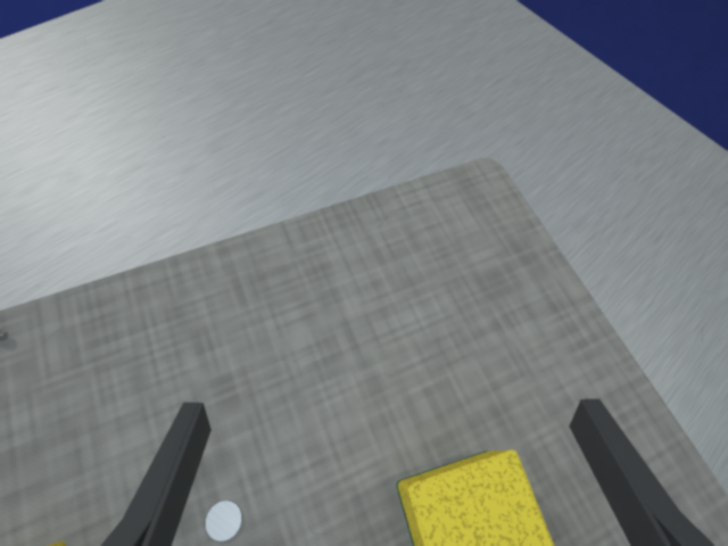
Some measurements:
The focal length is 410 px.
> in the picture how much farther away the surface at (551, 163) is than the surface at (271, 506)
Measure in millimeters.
by 126 millimeters
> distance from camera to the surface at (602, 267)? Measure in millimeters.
Close to 319 millimeters.
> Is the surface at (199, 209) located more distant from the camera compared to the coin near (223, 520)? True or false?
true
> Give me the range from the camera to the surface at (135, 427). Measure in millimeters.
That's 243 millimeters.
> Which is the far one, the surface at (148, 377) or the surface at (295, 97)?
The surface at (295, 97) is more distant.
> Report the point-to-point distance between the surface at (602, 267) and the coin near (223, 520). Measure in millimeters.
Best guess: 314 millimeters.
